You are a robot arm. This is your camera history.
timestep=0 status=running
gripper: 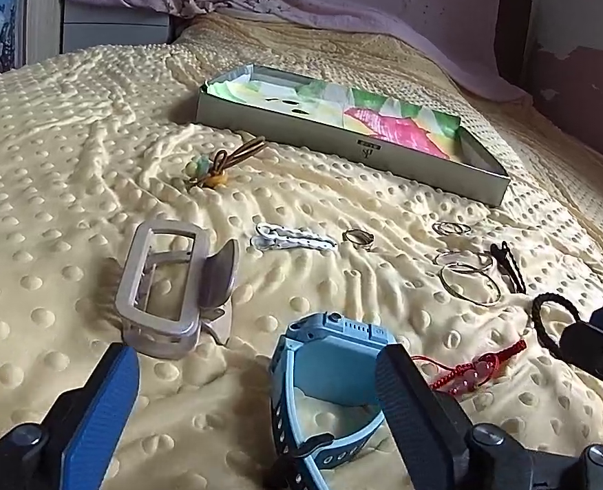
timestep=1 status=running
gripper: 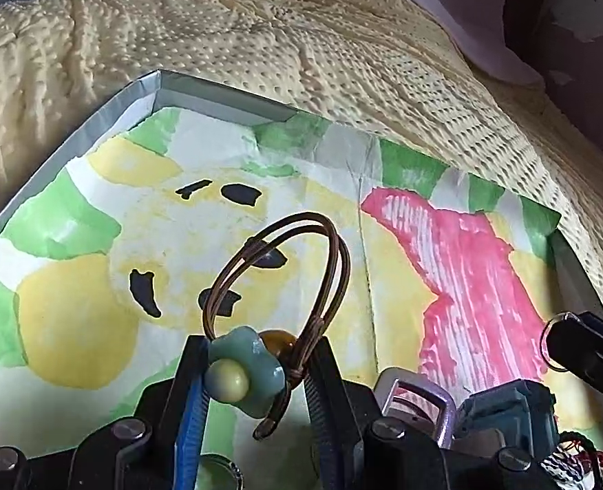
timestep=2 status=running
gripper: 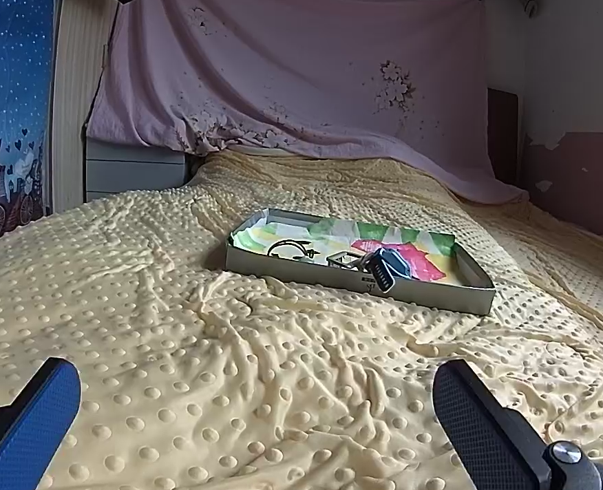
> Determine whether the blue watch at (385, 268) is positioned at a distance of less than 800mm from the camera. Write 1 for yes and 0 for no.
1
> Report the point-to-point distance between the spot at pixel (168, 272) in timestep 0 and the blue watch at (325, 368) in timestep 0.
~95mm
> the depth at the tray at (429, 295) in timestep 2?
I'd say 498mm.
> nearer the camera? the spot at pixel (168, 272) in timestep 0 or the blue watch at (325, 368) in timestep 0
The blue watch at (325, 368) in timestep 0 is nearer.
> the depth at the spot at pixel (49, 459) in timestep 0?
The spot at pixel (49, 459) in timestep 0 sits about 61mm away.
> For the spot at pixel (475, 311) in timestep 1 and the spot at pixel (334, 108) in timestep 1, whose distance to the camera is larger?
The spot at pixel (334, 108) in timestep 1 is farther.
